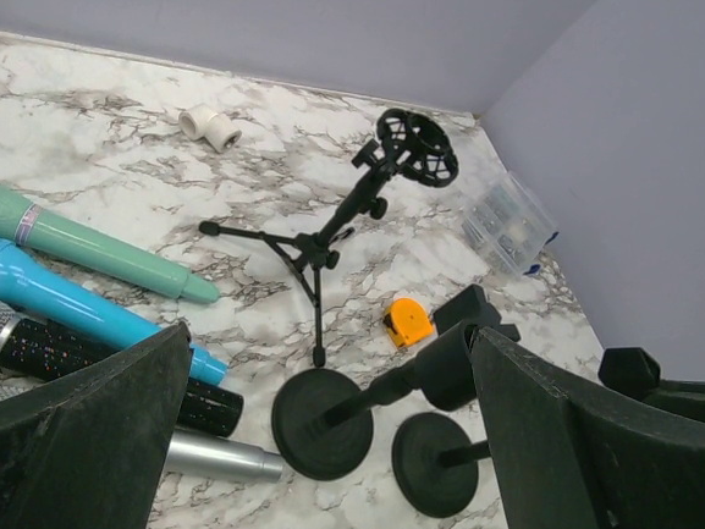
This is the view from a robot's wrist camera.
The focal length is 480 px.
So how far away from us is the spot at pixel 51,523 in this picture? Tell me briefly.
Around 0.080 m.
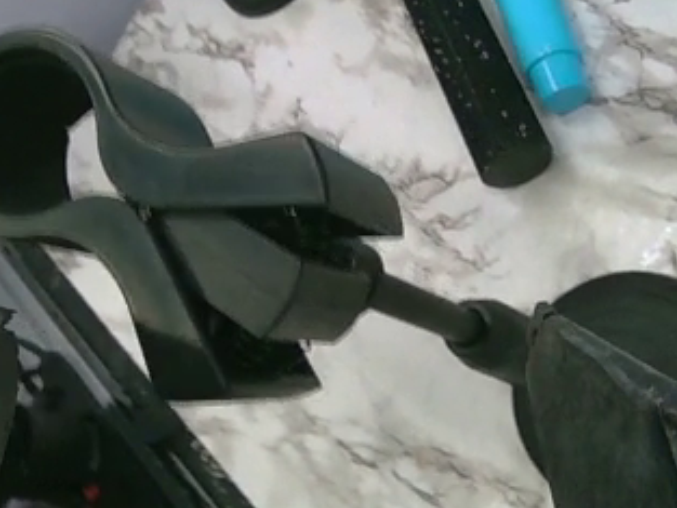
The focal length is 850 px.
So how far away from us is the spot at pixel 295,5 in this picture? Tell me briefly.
Around 0.603 m.
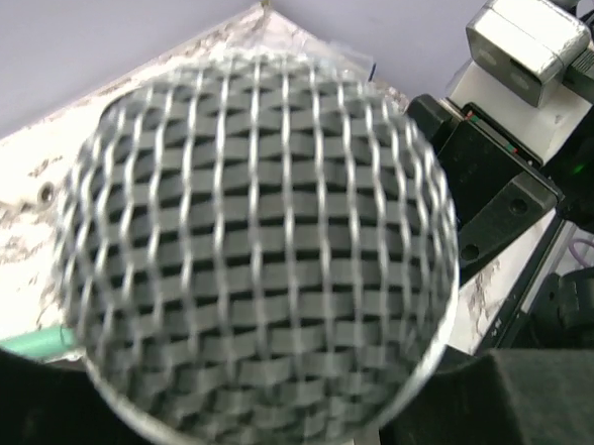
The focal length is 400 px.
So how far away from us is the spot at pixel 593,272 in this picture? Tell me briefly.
Around 0.433 m.
